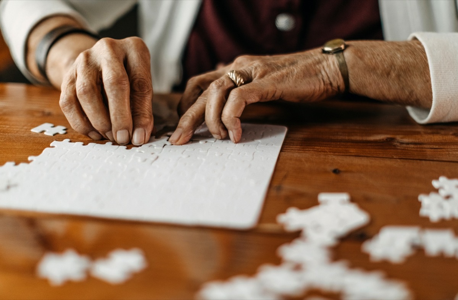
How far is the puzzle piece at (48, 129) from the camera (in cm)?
86.1
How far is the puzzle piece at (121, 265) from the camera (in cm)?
68.5
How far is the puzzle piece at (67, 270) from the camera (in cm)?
68.4
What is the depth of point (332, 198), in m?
0.739
